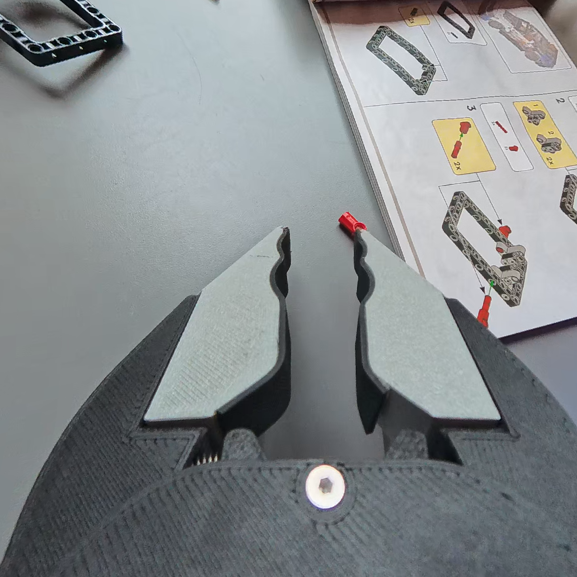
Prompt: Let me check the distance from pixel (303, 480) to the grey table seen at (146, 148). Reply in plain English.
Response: The actual distance between pixel (303, 480) and the grey table seen at (146, 148) is close to 190 mm.

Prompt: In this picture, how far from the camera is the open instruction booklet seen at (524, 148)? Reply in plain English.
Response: From where the picture was taken, the open instruction booklet seen at (524, 148) is about 191 mm away.

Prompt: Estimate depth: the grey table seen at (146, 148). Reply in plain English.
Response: The camera sees the grey table seen at (146, 148) at a depth of 186 mm.

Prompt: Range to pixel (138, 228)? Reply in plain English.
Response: Pixel (138, 228) appears at a camera distance of 172 mm.

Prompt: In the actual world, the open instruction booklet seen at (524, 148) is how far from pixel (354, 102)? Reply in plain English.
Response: The direct distance between the open instruction booklet seen at (524, 148) and pixel (354, 102) works out to 116 mm.

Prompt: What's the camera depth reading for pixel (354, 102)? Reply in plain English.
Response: In camera coordinates, pixel (354, 102) has a depth of 194 mm.

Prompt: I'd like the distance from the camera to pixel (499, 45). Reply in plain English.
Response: Along the camera's viewing axis, pixel (499, 45) is 218 mm out.

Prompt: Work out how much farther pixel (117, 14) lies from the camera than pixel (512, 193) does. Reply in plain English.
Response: Relative to the camera, pixel (117, 14) is deeper than pixel (512, 193) by 35 mm.

